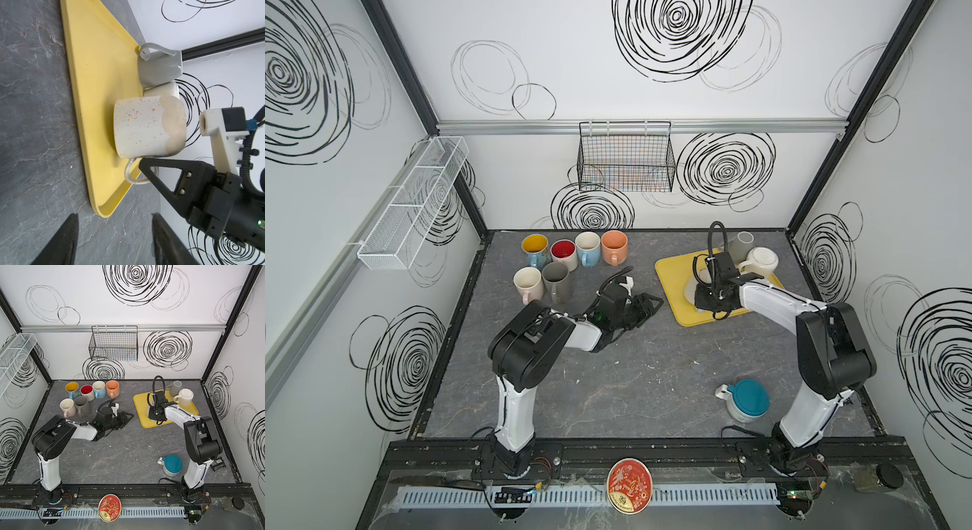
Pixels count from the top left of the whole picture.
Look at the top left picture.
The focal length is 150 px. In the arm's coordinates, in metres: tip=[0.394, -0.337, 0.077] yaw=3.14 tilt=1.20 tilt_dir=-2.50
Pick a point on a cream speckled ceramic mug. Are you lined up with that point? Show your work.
Cream speckled ceramic mug: at (148, 128)
Where the gripper would land if lowered vertically: (38, 205)
Error right in the image ≈ 0.106 m
Error up in the image ≈ 0.071 m
Image right, in the arm's axes = (cos(yaw), sin(yaw)) = (cos(3.14), sin(3.14)) = (-1.000, 0.002)
Image up, in the arm's axes = (-sin(yaw), cos(yaw)) = (-0.002, -1.000)
Move = error right * image right + error up * image up = 0.106 * (-1.000, 0.002) + 0.071 * (-0.002, -1.000) = (-0.106, -0.071) m
New position = tip + move = (0.394, -0.337) + (-0.106, -0.071) = (0.288, -0.408) m
Distance to move = sqrt((-0.106)^2 + (-0.071)^2) = 0.128 m
Lined up (within 0.02 m)? 0.128 >= 0.02, so no
